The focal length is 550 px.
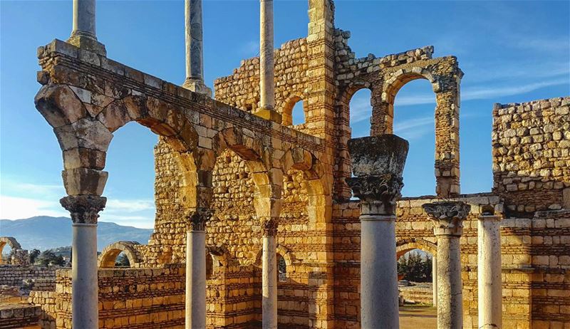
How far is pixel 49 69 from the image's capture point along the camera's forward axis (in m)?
8.96

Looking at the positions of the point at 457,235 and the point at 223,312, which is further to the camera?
the point at 223,312

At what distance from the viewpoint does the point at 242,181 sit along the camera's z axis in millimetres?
18766

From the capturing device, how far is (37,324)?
11469 mm

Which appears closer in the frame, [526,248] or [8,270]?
[526,248]

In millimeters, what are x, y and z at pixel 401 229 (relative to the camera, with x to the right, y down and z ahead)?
(3269, 1829, 15453)

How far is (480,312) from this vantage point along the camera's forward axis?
36.3ft

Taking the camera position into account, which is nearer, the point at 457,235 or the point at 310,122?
the point at 457,235

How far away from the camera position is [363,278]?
21.5 feet

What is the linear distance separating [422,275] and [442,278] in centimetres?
2579

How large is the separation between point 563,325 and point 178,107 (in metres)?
10.2

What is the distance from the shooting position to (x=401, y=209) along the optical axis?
1548cm

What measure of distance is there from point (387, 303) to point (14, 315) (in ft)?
26.0

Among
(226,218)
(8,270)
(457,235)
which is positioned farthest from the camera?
(8,270)

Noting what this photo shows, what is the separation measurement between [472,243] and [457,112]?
12.4 ft

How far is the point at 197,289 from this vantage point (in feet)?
36.6

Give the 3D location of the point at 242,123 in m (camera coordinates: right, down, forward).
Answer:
(-1.00, -0.97, 13.04)

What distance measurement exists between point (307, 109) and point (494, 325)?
8.95 m

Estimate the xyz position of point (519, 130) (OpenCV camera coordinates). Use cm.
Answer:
(619, -89, 1452)

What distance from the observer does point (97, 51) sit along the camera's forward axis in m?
9.72

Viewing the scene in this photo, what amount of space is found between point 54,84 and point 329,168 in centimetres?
953

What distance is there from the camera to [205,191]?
11609 millimetres

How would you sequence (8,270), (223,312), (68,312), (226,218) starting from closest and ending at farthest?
1. (68,312)
2. (223,312)
3. (226,218)
4. (8,270)
